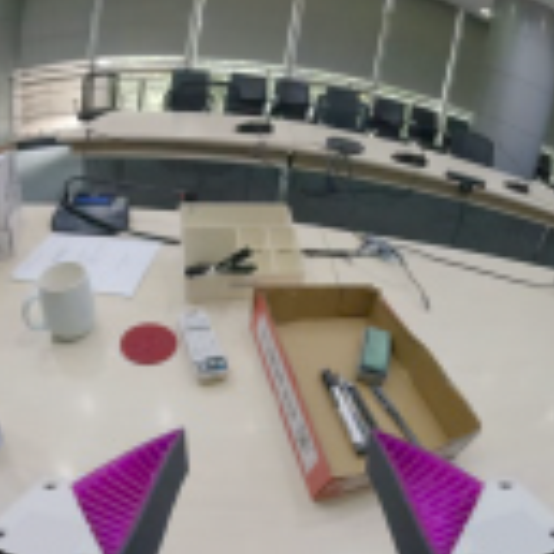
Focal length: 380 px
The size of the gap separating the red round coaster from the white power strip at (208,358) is 1.0 centimetres.
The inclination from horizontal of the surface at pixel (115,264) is 1°.
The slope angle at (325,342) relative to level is 0°.
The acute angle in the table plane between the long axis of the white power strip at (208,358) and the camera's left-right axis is 65°.
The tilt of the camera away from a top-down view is 58°.
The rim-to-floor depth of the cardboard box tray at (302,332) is 6.4 centimetres.
